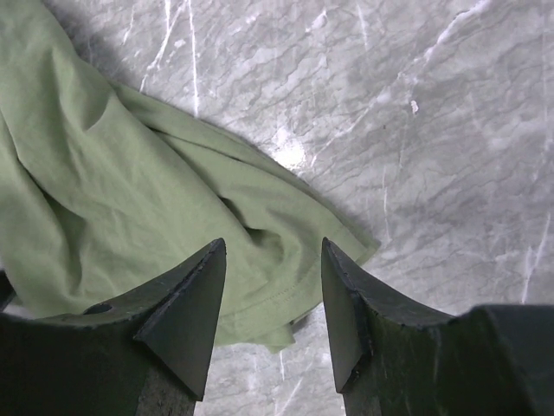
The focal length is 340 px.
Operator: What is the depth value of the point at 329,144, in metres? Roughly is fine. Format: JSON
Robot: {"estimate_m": 0.23}
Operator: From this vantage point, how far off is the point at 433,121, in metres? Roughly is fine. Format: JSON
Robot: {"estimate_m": 0.21}
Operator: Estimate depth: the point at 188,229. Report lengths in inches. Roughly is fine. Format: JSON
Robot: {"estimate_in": 9}
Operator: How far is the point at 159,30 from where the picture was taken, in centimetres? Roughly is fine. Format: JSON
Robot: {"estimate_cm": 26}
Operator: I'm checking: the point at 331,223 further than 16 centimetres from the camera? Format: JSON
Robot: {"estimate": true}
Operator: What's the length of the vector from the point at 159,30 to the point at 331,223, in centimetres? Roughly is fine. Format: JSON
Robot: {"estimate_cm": 19}
